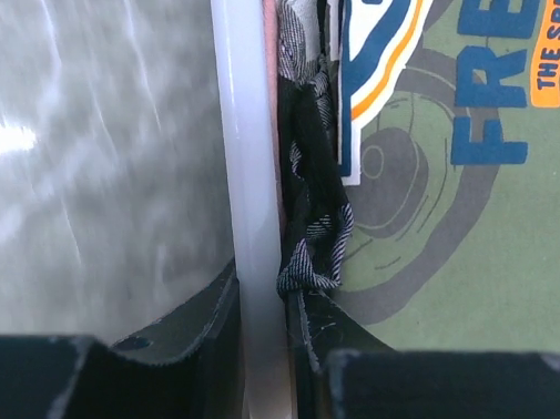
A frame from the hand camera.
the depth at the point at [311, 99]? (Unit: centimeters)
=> It's about 11.3 centimeters away.
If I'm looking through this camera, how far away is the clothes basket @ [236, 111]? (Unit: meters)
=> The clothes basket @ [236, 111] sits about 0.107 meters away.
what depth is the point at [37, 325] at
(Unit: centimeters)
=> It's about 18.5 centimeters away.
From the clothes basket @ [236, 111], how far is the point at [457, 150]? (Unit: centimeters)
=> 7.7 centimeters
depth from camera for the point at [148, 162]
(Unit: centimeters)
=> The point at [148, 162] sits about 20.0 centimeters away.
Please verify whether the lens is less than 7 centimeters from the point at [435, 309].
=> No.
